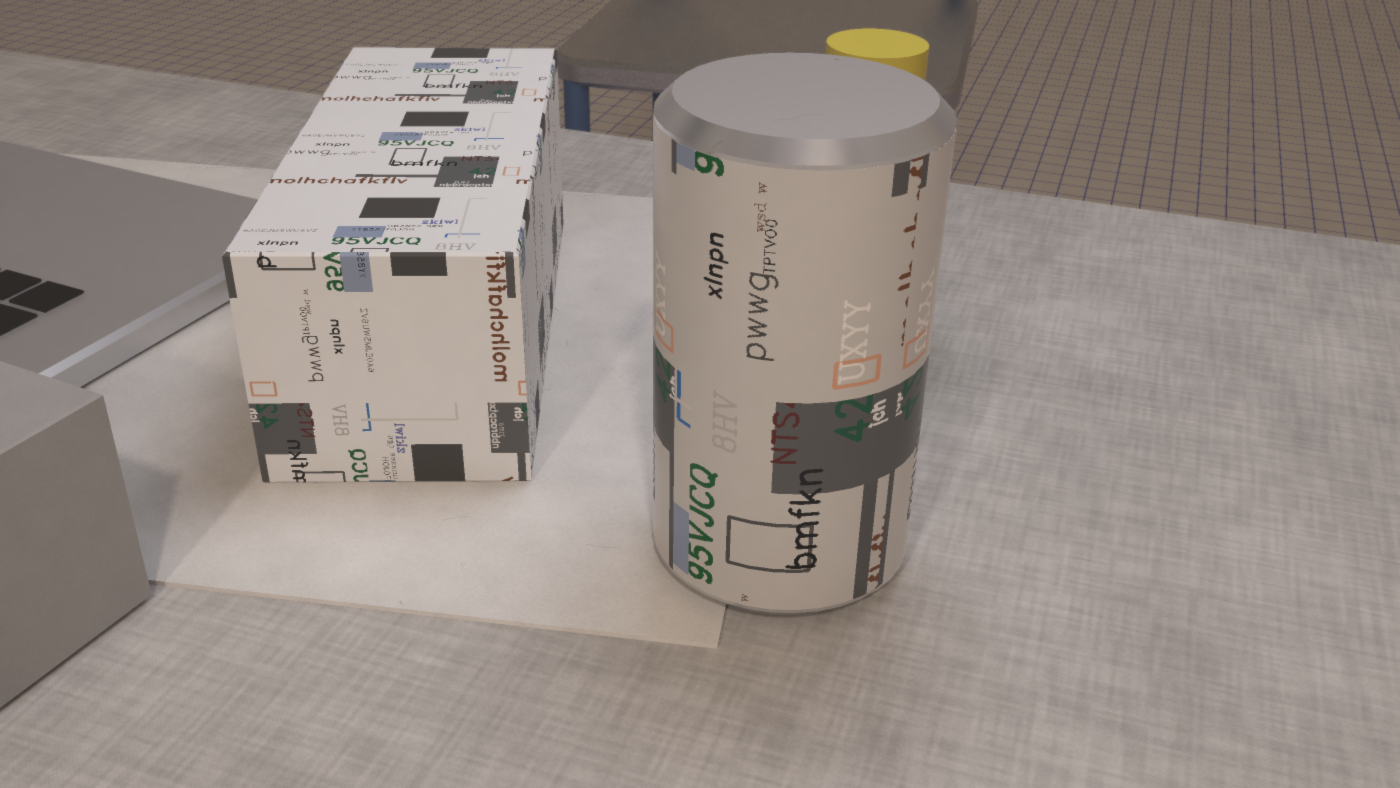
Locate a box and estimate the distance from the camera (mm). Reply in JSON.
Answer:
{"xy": [405, 272], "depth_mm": 344}

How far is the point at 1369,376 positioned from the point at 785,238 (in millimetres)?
261

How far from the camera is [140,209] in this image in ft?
1.66

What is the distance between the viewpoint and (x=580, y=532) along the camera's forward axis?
14.13 inches

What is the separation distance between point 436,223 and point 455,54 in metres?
0.15

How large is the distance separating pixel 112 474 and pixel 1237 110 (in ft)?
9.13

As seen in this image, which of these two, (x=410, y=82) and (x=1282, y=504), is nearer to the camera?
(x=1282, y=504)

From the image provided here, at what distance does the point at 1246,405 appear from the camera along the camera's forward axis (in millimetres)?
424

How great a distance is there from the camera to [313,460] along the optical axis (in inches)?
14.64

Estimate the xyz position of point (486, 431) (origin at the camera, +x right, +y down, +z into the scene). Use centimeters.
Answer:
(-5.8, 1.0, 36.9)

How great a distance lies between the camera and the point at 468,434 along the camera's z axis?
0.37 m

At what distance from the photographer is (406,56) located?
0.48 m

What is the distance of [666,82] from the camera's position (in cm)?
142.5

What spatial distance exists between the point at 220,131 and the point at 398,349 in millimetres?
316

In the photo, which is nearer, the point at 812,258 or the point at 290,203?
the point at 812,258

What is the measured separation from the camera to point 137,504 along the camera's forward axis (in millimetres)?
366

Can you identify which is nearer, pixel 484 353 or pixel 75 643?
pixel 75 643

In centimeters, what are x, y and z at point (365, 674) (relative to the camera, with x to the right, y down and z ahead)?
(-7.7, 6.5, 31.3)
